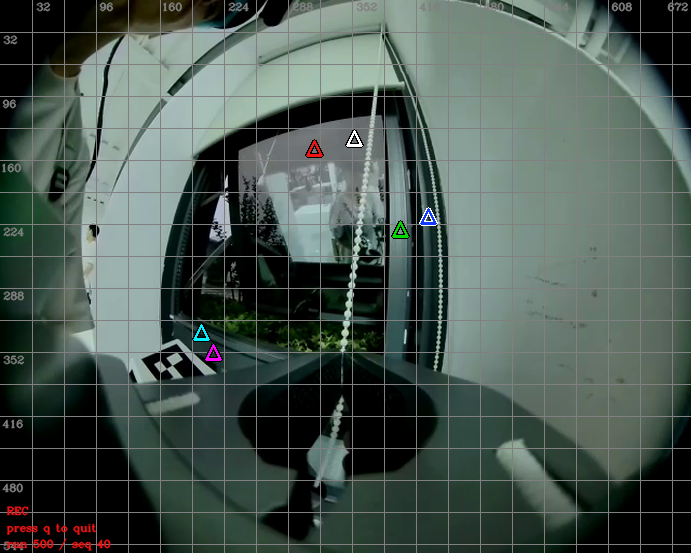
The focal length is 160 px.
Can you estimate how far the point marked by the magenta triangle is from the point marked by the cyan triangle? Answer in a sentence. That's roughly 63 mm.
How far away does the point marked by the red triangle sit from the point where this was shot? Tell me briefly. Close to 500 mm.
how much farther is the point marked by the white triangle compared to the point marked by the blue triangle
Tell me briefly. Around 246 mm, I think.
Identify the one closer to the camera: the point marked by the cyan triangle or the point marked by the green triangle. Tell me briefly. The point marked by the green triangle, I think.
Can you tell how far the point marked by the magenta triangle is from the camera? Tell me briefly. Maybe 328 mm.
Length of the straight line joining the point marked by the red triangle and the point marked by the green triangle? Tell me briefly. Somewhere around 489 mm.
